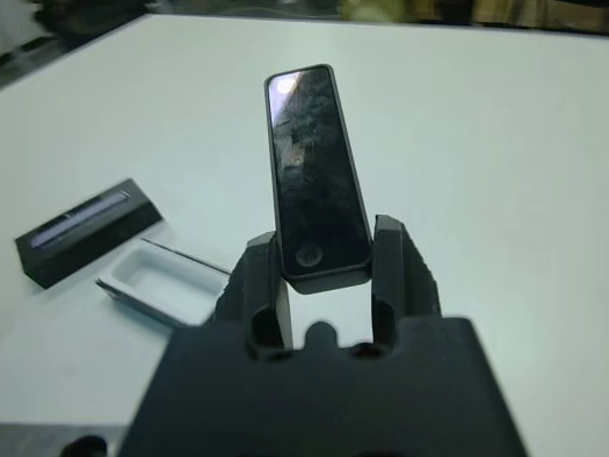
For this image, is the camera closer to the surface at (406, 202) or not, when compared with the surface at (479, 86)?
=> yes
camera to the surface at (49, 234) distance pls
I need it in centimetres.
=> 32
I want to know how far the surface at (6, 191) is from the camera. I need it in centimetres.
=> 43
